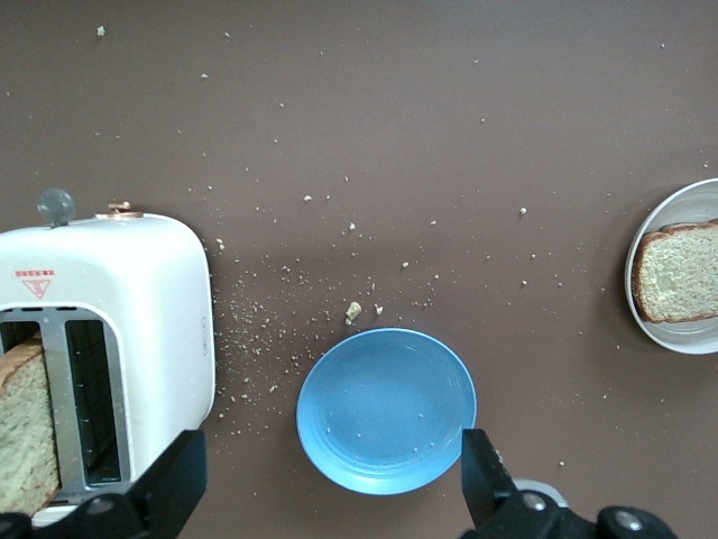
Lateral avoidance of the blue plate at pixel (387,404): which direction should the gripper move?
Left.

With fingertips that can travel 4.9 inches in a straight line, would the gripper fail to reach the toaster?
Yep.

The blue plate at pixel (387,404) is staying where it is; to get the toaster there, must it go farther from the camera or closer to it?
Farther.

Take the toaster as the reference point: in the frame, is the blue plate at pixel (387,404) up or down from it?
Down.

